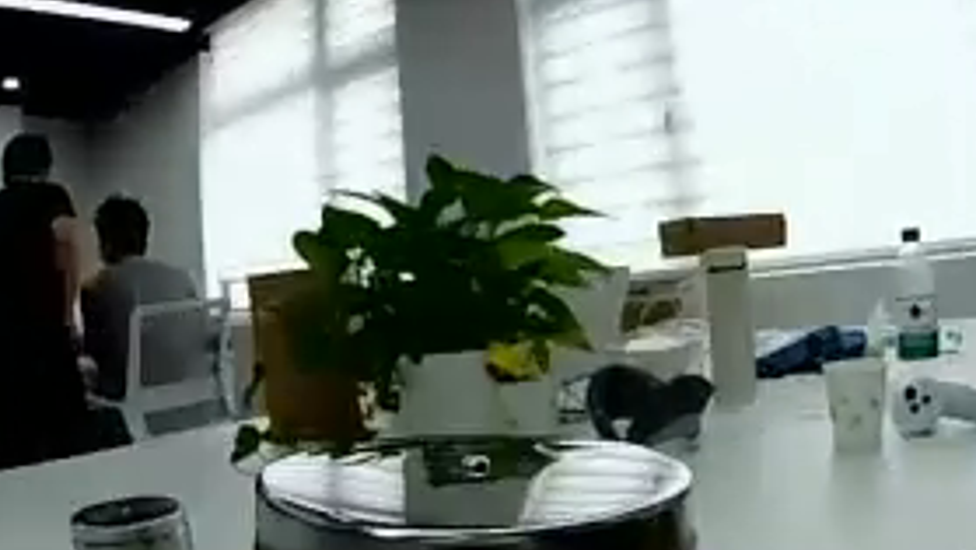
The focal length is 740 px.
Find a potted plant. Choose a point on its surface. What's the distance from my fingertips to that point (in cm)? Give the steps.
Where the fingertips would meet: at (471, 546), depth: about 12.4 cm
Potted plant: at (442, 306), depth: about 87.8 cm
Ahead = object depth - fingertip depth = 87.8 - 12.4 = 75.4 cm
Right of the fingertips: about -4.9 cm
Down from the fingertips: about 0.2 cm
Straight-line distance = sqrt(ahead^2 + right^2 + down^2) = sqrt(75.4^2 + (-4.9)^2 + 0.2^2) = 75.6 cm
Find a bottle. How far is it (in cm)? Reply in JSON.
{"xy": [907, 278], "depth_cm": 92.4}
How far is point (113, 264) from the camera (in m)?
2.45
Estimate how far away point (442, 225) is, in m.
0.93
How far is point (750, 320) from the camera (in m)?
1.00
